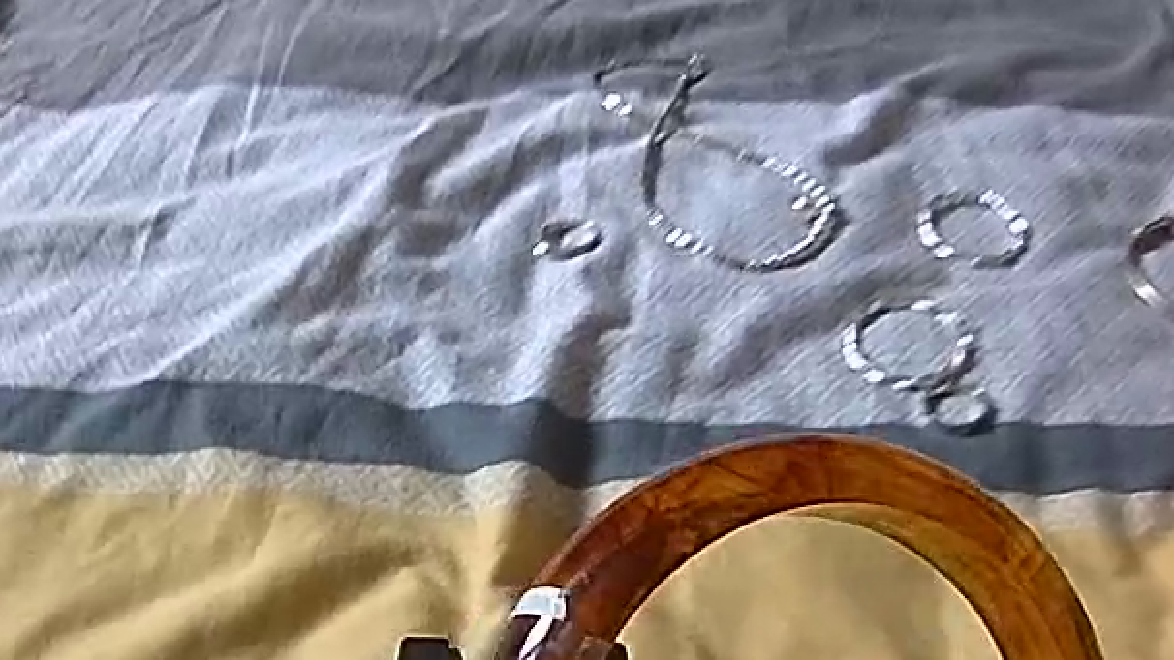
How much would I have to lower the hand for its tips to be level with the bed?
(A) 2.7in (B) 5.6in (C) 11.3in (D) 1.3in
(B)
